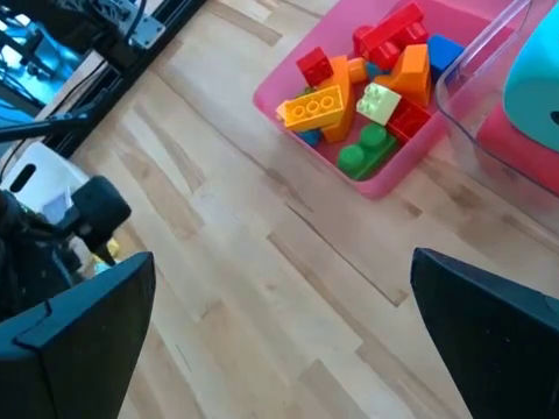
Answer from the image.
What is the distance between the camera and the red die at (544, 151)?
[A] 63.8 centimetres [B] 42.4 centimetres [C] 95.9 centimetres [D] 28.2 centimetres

[D] 28.2 centimetres

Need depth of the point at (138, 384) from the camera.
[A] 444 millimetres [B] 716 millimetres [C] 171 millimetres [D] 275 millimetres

[A] 444 millimetres

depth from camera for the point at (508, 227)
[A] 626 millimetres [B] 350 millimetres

[B] 350 millimetres

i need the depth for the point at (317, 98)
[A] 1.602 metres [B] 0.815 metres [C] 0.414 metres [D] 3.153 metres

[C] 0.414 metres

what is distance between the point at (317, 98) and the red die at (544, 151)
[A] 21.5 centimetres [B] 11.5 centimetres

[A] 21.5 centimetres

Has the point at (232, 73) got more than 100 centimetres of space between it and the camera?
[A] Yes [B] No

[B] No

